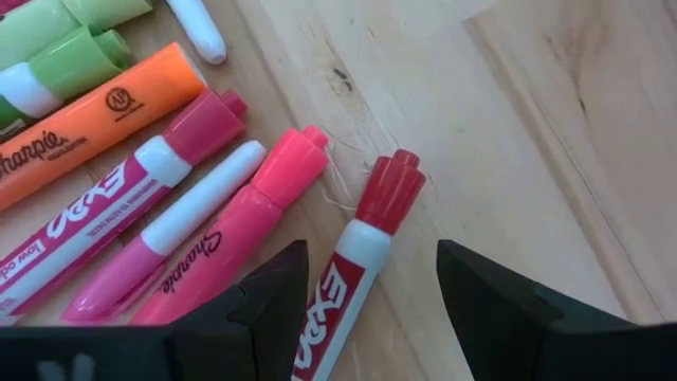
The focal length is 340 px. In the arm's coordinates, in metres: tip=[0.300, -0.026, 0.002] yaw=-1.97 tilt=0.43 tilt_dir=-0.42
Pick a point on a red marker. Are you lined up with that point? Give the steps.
Red marker: at (365, 243)
Going straight down, the gripper lands at: (371, 249)
Gap right in the picture ≈ -0.002 m
Gap up in the picture ≈ 0.002 m
Picture right, in the arm's axes = (cos(yaw), sin(yaw)) = (cos(-1.97), sin(-1.97)) = (-0.389, -0.921)
Picture up, in the arm's axes = (-sin(yaw), cos(yaw)) = (0.921, -0.389)
Move = gap right × picture right + gap up × picture up = -0.002 × (-0.389, -0.921) + 0.002 × (0.921, -0.389) = (0.003, 0.001) m
Goal = tip + move = (0.300, -0.026) + (0.003, 0.001) = (0.303, -0.025) m
Distance to move = √(0.003² + 0.001²) = 0.003 m
Lined up (within 0.02 m)? 0.003 < 0.02, so yes
